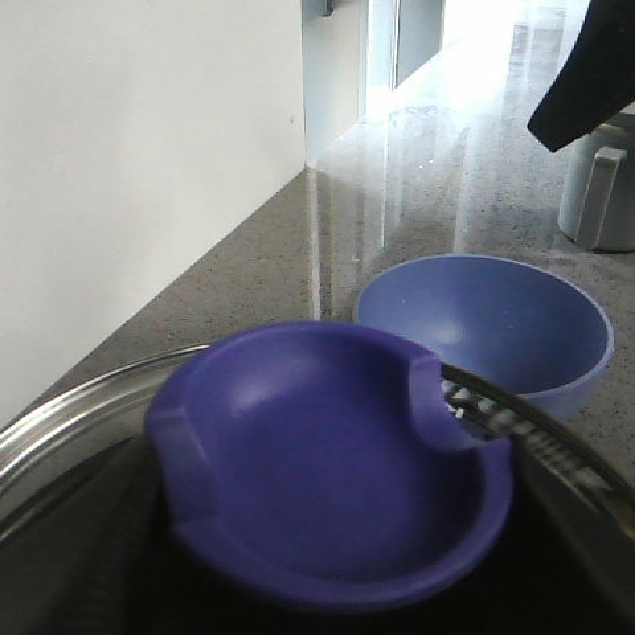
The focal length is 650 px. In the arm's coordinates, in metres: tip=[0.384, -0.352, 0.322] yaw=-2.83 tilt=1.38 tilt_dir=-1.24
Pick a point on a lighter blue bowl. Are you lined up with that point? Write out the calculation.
Lighter blue bowl: pixel (499, 318)
Going straight down, the gripper lands at: (329, 476)
Error right in the picture ≈ 0.109 m
Error up in the picture ≈ 0.285 m
Picture right, in the arm's axes = (cos(yaw), sin(yaw)) = (cos(-2.83), sin(-2.83)) = (-0.952, -0.307)
Picture up, in the arm's axes = (-sin(yaw), cos(yaw)) = (0.307, -0.952)
Move = error right × picture right + error up × picture up = 0.109 × (-0.952, -0.307) + 0.285 × (0.307, -0.952) = (-0.016, -0.305) m
Target = tip + move = (0.384, -0.352) + (-0.016, -0.305) = (0.368, -0.657) m
Length of the move = √((-0.016)² + (-0.305)²) = 0.305 m
Lined up (within 0.02 m)? 0.305 ≥ 0.02, so no
